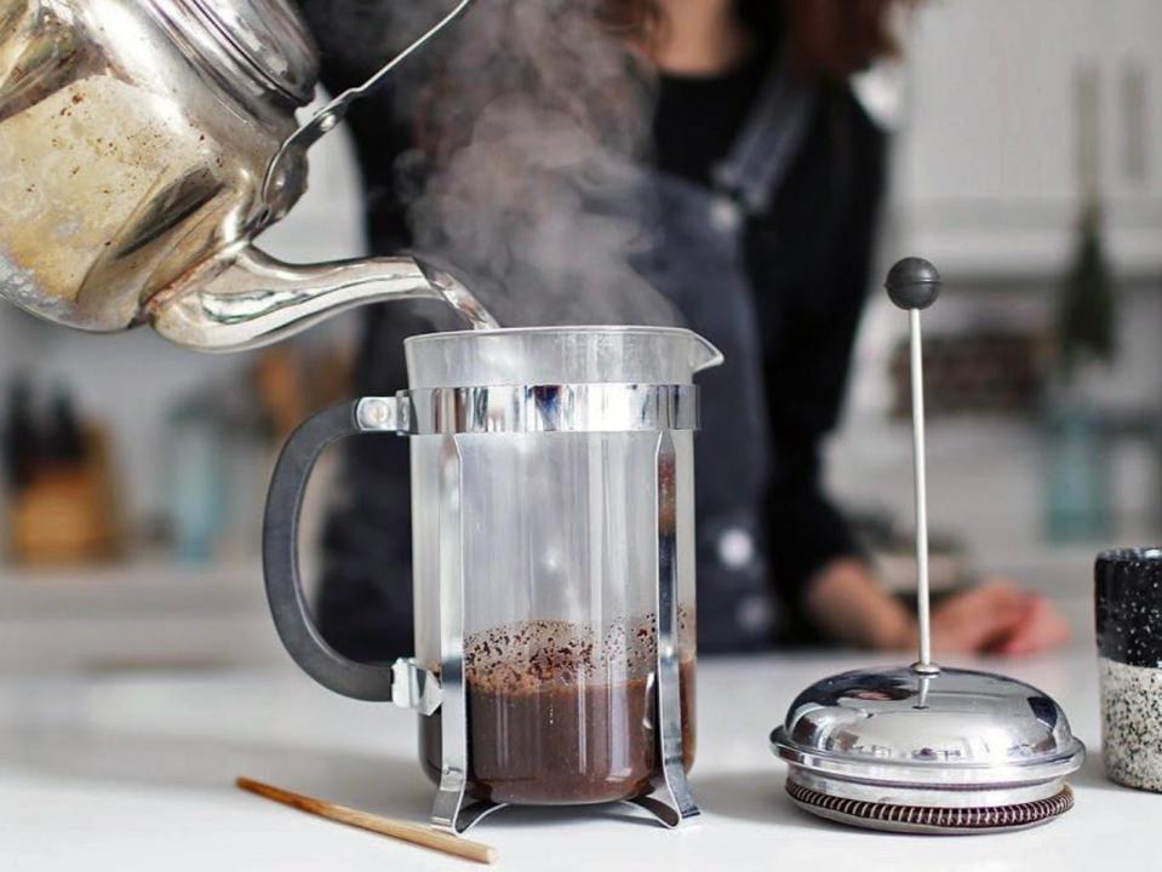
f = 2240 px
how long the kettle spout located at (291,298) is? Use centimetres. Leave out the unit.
11.9
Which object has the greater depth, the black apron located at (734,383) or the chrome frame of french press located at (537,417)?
black apron
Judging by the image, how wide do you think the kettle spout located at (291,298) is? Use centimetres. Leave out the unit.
2.6
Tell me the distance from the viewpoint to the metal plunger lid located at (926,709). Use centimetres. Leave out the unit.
78.5
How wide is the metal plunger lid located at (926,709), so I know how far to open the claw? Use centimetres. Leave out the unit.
9.8
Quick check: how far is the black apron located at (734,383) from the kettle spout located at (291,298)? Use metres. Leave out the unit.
0.665
